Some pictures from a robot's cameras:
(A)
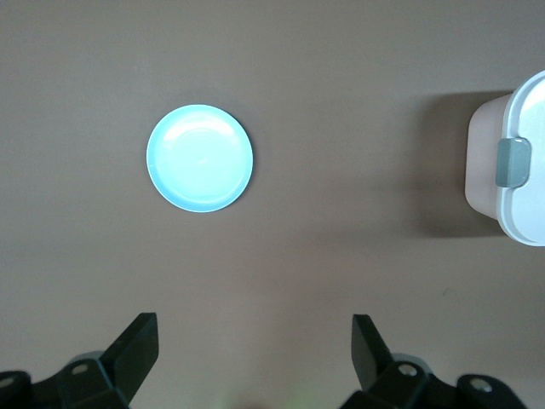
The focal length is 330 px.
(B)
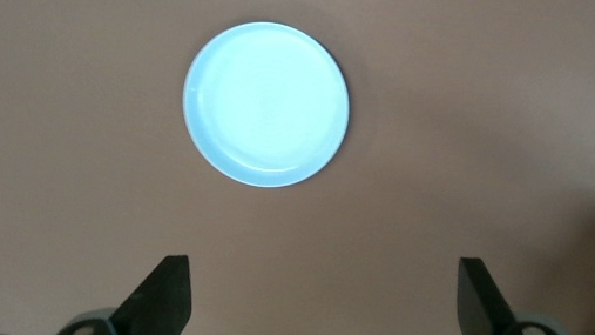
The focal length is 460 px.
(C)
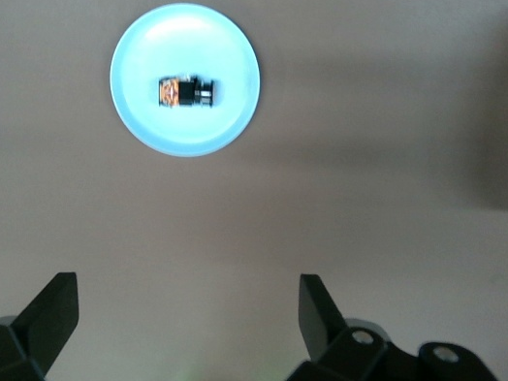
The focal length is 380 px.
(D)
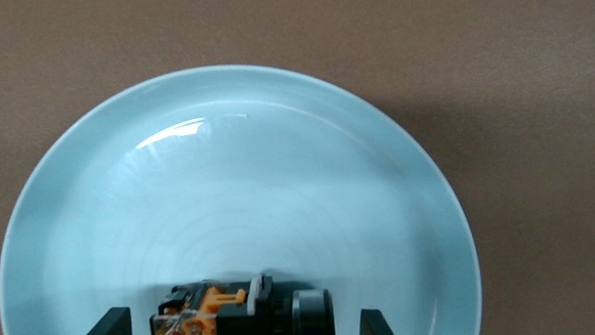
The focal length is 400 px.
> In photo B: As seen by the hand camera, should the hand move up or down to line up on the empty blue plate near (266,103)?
up
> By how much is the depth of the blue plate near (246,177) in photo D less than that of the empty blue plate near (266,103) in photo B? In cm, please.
36.0
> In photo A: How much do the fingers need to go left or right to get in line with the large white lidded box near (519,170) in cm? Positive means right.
33.4
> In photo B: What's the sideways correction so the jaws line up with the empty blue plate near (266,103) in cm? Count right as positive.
-8.9
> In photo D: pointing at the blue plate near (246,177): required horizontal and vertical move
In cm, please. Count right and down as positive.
[0.1, -6.4]
